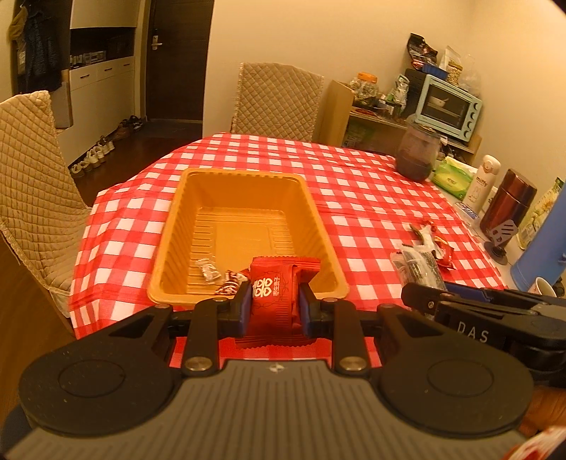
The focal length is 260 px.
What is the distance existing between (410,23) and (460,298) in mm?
1769

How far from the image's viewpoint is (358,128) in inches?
60.24

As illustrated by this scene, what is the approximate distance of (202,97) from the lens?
278.2cm

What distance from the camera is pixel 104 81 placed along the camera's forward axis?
6.183 feet

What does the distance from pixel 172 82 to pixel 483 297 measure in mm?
3376

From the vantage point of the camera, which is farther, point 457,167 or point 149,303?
point 457,167

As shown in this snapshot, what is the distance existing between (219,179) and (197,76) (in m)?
2.838

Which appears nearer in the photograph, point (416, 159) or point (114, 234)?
point (114, 234)

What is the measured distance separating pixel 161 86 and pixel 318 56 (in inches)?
89.89

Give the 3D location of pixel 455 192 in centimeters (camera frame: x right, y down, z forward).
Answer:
(58.1, -10.0, 70.7)

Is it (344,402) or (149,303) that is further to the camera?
(149,303)

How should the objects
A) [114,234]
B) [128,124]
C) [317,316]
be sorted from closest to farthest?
[317,316], [114,234], [128,124]

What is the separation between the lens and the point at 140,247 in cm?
36.3

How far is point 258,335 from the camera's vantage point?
0.406ft

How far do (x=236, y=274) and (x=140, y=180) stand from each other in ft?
1.060

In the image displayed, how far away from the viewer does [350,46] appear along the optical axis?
124.2 cm

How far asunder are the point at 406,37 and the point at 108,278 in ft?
5.983

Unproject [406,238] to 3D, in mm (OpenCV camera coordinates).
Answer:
(266, 31, 488)

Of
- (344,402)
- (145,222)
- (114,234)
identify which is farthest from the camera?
(145,222)

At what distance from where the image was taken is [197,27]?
2271 mm

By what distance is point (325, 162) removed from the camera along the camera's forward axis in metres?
0.693

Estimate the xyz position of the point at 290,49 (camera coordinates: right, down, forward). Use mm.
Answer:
(85, -985, 1260)

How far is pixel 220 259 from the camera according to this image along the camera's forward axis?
0.375m
